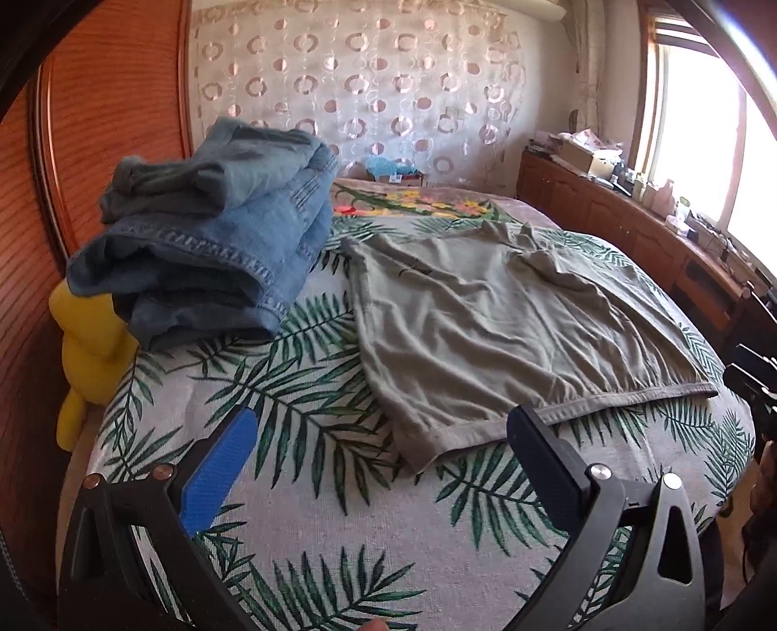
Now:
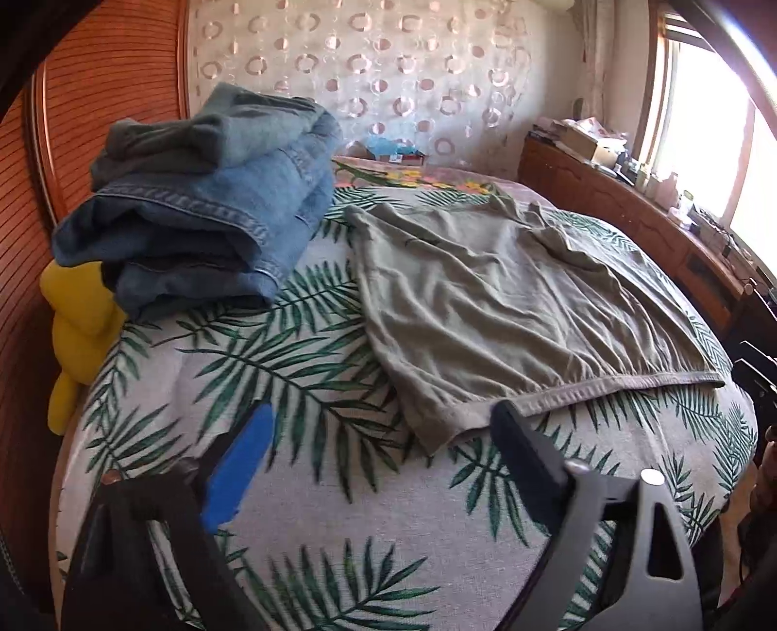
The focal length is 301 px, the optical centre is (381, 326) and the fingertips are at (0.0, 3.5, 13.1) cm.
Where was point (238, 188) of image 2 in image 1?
[241, 229]
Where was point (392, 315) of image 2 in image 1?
[384, 345]
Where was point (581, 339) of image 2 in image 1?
[567, 360]
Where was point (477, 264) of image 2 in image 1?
[467, 292]
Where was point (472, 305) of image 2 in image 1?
[459, 334]
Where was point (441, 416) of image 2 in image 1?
[426, 438]
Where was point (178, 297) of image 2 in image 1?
[188, 329]
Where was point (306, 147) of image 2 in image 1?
[303, 185]
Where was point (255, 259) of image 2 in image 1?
[258, 295]
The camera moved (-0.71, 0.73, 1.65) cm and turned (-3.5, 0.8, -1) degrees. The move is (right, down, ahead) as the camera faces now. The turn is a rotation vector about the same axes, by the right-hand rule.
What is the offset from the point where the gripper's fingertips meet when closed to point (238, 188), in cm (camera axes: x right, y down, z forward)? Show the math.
Same point in image 1: (241, 229)
Lens distortion: too large to triangulate
Estimated depth: about 14.5 cm
Right of the camera: about -8.2 cm
Down from the camera: about -8.0 cm
From the fingertips = (right, down, depth) - fingertips = (-8.2, -8.0, 14.5) - (0.0, 3.5, 13.1) = (-8.2, -11.5, 1.4) cm
Would the fingertips close on that exact spot? no
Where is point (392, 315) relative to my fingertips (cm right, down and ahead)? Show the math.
Same point in image 1: (384, 345)
Lens distortion: small
Corrected for the turn = (384, 345) rotated by (3.5, -0.8, 1) degrees = (380, 327)
Shift in x = 380 - 392 = -12 px
Pixels from centre = 380 - 381 = -1 px
Depth = (focal length * move right - pixels from centre * move ahead) / shift = (301 * (-0.71) - (-1) * 1.65) / (-12) = (-213.71 - (-1.65)) / (-12) = -212.06 / (-12) = 17.7 cm
Right of the camera = (x - centre x) * depth / focal length = (392 - 381) * 17.7 / 301 = 0.6 cm
Down from the camera = (y - centre y) * depth / focal length = (315 - 326) * 17.7 / 301 = -0.6 cm
From the fingertips = (right, down, depth) - fingertips = (0.6, -0.6, 17.7) - (0.0, 3.5, 13.1) = (0.6, -4.1, 4.6) cm
Would the fingertips close on that exact spot? no
